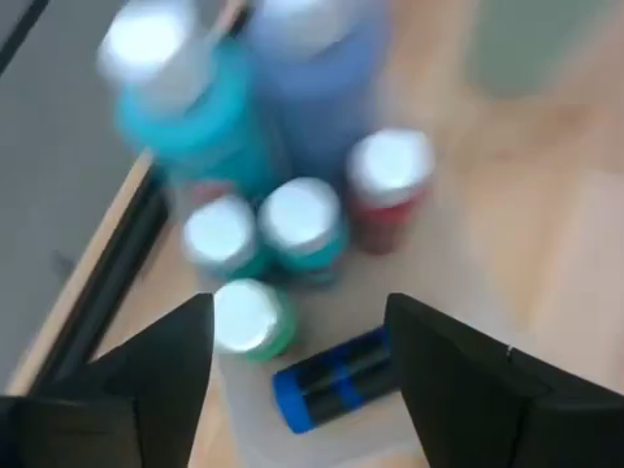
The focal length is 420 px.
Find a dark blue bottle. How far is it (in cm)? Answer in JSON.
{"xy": [334, 377], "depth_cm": 21.0}
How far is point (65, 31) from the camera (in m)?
1.53
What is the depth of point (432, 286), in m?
0.25
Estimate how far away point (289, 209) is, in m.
0.17
